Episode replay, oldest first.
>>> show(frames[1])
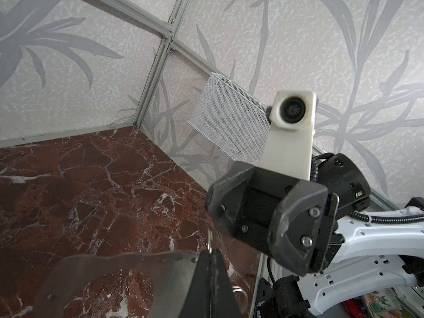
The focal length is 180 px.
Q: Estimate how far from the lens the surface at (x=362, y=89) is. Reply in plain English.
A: The depth of the surface at (x=362, y=89) is 52.2 cm.
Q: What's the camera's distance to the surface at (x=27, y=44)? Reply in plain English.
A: The photo places the surface at (x=27, y=44) at a depth of 38.8 cm.
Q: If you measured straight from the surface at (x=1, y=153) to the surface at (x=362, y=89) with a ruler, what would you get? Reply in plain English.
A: Taking depth into account, the surface at (x=1, y=153) and the surface at (x=362, y=89) are 95.5 cm apart.
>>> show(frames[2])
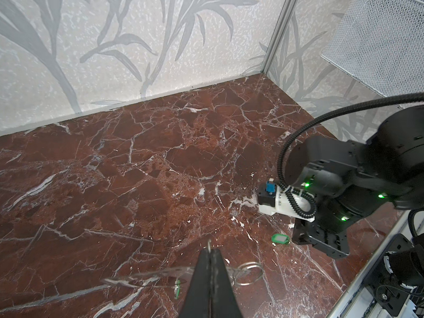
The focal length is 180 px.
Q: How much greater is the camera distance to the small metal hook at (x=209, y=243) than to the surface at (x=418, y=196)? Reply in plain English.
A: Measured from the camera, the small metal hook at (x=209, y=243) sits behind the surface at (x=418, y=196) by 21.6 cm.
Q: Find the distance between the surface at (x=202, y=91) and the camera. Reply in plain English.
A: The surface at (x=202, y=91) has a depth from the camera of 69.5 cm.
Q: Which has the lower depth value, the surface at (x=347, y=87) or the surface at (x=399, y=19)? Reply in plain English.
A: Comparing the surface at (x=347, y=87) and the surface at (x=399, y=19), the smaller distance from the camera belongs to the surface at (x=399, y=19).
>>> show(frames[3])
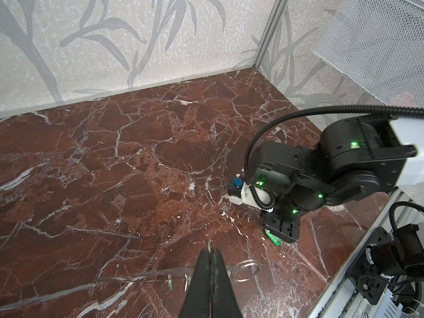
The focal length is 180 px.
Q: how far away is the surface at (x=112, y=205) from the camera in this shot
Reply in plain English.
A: The surface at (x=112, y=205) appears at a camera distance of 38.7 cm.
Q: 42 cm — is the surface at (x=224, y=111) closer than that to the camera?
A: no
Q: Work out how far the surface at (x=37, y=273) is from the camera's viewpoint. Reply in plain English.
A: In camera coordinates, the surface at (x=37, y=273) has a depth of 30.3 cm.
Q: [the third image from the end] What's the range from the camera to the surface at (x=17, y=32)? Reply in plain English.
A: The depth of the surface at (x=17, y=32) is 36.5 cm.
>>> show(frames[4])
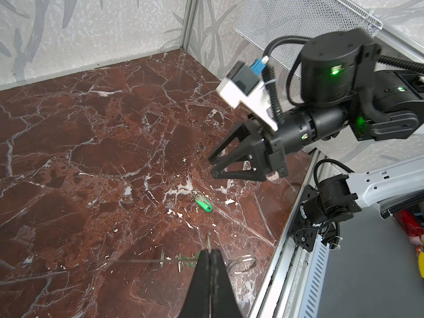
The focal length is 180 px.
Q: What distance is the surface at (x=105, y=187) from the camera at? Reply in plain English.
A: The distance between the lens and the surface at (x=105, y=187) is 37.7 cm.
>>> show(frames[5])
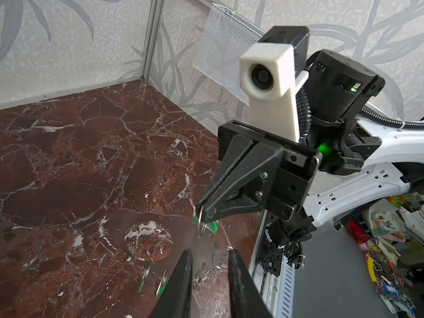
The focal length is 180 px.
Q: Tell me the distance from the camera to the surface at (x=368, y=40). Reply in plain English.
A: Looking through the camera, the surface at (x=368, y=40) is about 49.6 cm away.
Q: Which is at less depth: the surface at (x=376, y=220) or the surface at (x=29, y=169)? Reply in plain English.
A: In the depth comparison of the surface at (x=376, y=220) and the surface at (x=29, y=169), the closer one is the surface at (x=29, y=169).
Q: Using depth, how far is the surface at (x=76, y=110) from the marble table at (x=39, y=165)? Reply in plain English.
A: The actual distance between the surface at (x=76, y=110) and the marble table at (x=39, y=165) is close to 20.3 cm.
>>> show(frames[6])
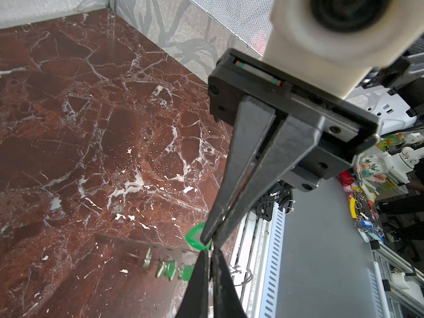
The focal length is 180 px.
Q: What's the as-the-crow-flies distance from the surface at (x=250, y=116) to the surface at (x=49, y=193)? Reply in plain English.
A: The 3D distance between the surface at (x=250, y=116) and the surface at (x=49, y=193) comes to 37.3 cm.
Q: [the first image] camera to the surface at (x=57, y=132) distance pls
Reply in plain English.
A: The z-distance from the camera to the surface at (x=57, y=132) is 55.4 cm.
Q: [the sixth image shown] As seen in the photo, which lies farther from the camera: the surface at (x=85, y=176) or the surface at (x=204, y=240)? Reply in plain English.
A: Of the surface at (x=85, y=176) and the surface at (x=204, y=240), the more remote from the camera is the surface at (x=85, y=176).
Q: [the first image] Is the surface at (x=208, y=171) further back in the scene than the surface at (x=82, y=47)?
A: yes
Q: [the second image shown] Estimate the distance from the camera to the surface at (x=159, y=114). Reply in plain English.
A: The range from the camera to the surface at (x=159, y=114) is 59.0 cm.
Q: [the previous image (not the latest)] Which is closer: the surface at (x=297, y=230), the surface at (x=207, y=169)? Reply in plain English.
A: Of the surface at (x=297, y=230) and the surface at (x=207, y=169), nearest the camera position is the surface at (x=297, y=230).
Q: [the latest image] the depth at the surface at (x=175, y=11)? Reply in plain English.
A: The estimated depth of the surface at (x=175, y=11) from the camera is 62.0 cm.
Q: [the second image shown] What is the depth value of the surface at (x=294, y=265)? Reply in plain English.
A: Seen from the camera, the surface at (x=294, y=265) lies at a depth of 39.9 cm.
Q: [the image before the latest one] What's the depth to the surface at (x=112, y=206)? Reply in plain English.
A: The camera sees the surface at (x=112, y=206) at a depth of 40.2 cm.
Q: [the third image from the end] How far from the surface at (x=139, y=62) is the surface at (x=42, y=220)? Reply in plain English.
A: The distance from the surface at (x=42, y=220) to the surface at (x=139, y=62) is 53.5 cm.
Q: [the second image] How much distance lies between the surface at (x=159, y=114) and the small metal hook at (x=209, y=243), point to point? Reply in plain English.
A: The distance from the surface at (x=159, y=114) to the small metal hook at (x=209, y=243) is 40.7 cm.
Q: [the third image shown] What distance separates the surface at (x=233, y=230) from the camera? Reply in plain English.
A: The surface at (x=233, y=230) is at a depth of 41.6 cm.
